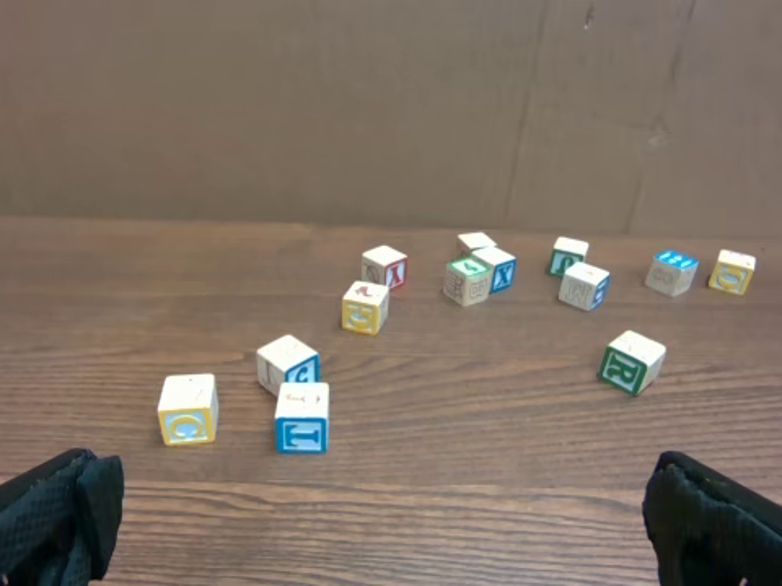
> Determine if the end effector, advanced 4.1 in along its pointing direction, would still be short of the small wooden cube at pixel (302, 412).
Yes
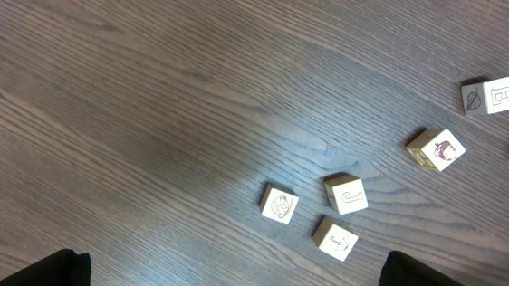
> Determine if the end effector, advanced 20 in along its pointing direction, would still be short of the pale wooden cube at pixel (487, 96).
No
